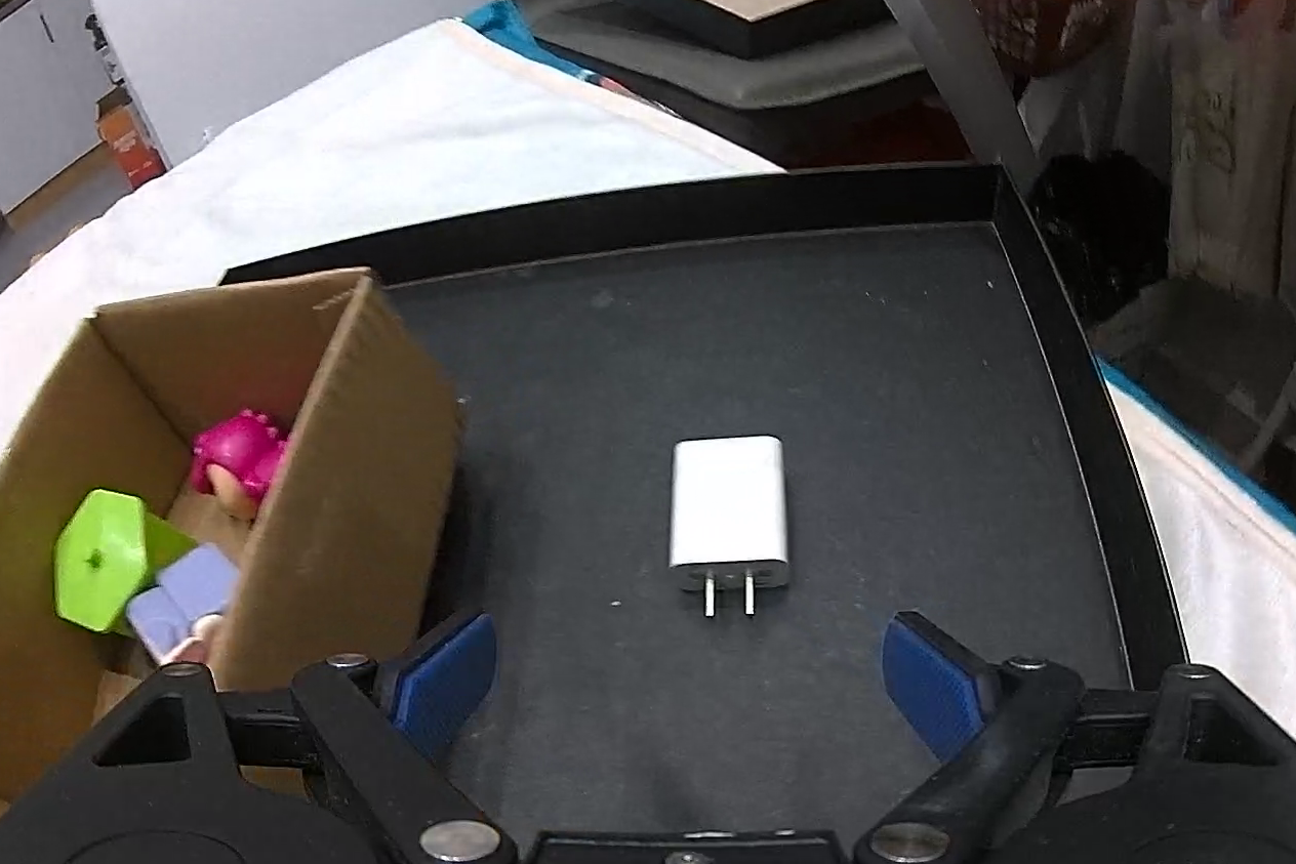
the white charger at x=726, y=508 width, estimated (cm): 3.7
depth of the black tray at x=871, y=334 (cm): 30.2
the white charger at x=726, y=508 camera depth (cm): 24.3
